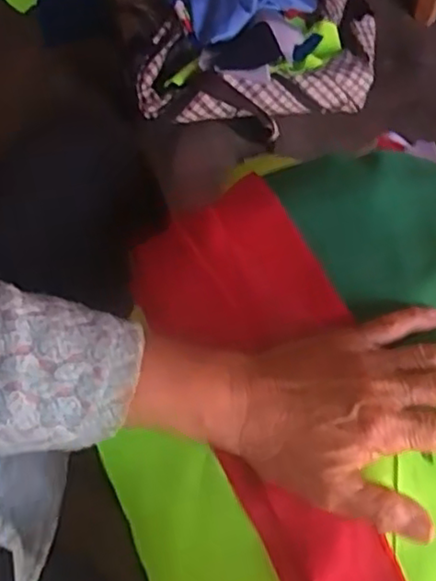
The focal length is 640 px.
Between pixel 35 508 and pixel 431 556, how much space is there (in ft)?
0.822

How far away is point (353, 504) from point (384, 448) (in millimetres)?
32

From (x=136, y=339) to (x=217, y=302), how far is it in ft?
0.263

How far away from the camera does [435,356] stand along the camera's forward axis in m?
0.393

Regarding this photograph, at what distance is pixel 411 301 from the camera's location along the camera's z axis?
0.420 meters

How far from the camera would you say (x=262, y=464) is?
0.368 metres

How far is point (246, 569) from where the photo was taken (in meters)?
0.394

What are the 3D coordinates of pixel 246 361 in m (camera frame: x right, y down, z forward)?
(0.018, 0.038, 0.392)

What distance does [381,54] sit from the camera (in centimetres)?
101.5

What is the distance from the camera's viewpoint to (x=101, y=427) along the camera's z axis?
36.7 cm

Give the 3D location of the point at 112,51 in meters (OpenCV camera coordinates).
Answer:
(-0.173, -0.393, 1.014)

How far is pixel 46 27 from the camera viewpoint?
3.595 feet

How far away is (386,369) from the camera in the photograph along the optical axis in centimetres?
38.5

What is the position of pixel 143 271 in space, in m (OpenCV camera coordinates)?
(-0.051, -0.017, 0.467)

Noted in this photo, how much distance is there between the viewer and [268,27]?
903 mm
